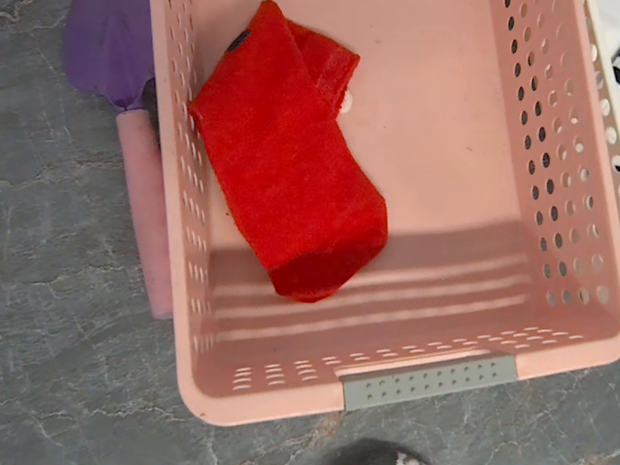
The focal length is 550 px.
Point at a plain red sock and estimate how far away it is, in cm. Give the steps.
Pixel: (290, 155)
Opposite edges: (249, 24), (353, 275)
Apparent size = √((353 − 249)² + (275 − 24)²) = 272 px
Real size ≈ 14.4 cm
Depth = focal length × real size / apparent size = 550 × 14.4 / 272 = 29.1 cm
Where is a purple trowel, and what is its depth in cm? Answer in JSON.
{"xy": [112, 37], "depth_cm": 29.5}
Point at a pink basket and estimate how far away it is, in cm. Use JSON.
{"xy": [426, 379], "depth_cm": 23.9}
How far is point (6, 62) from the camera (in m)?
0.30
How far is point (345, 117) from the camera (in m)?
0.34
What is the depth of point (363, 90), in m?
0.34
